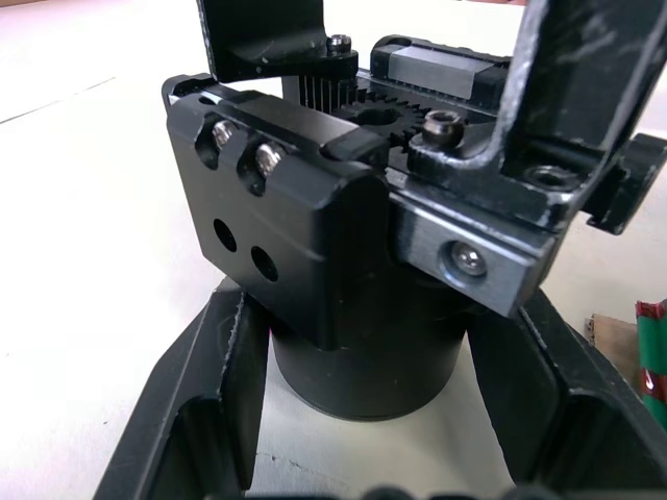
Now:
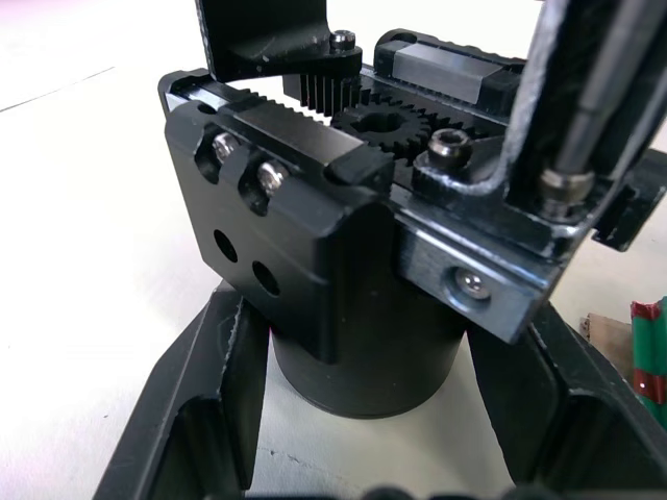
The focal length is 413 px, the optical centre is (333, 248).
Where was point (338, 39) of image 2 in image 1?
[334, 42]
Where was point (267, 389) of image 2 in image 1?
[267, 391]
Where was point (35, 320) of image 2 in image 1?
[36, 326]
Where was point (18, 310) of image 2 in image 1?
[18, 317]
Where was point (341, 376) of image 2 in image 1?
[342, 378]
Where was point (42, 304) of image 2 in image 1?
[42, 311]
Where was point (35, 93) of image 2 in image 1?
[38, 103]
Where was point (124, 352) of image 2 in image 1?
[124, 358]
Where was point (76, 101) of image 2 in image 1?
[78, 111]
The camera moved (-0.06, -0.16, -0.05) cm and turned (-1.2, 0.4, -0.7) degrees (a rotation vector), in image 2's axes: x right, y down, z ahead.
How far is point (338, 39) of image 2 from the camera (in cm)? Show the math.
In image 1: (334, 42)
Lens distortion: small
Corrected for the turn = (334, 42) rotated by (1.2, -0.4, 0.7) degrees = (334, 31)
Parallax in y = 31 - 39 = -8 px, too small to triangulate
Depth ≈ 7.8 cm
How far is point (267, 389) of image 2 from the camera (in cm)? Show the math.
In image 1: (267, 391)
Lens distortion: small
Corrected for the turn = (267, 391) rotated by (1.2, -0.4, 0.7) degrees = (263, 381)
Parallax in y = 381 - 389 = -8 px, too small to triangulate
Depth ≈ 9.5 cm
